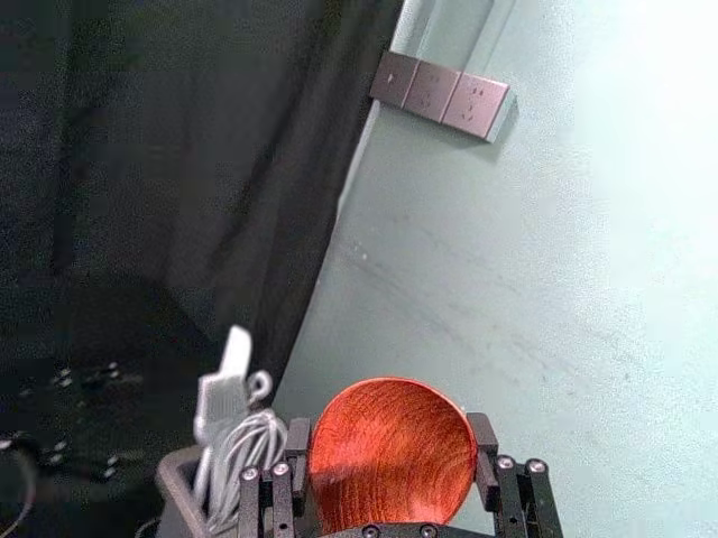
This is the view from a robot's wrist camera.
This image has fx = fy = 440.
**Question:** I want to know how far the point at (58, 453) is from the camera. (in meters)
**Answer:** approx. 0.357 meters

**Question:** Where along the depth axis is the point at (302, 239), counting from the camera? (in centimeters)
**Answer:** approx. 92.2 centimeters

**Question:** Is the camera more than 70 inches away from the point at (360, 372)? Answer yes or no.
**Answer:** no

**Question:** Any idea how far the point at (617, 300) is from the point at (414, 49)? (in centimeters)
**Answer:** approx. 55.5 centimeters

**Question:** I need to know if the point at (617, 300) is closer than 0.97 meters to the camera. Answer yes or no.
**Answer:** yes

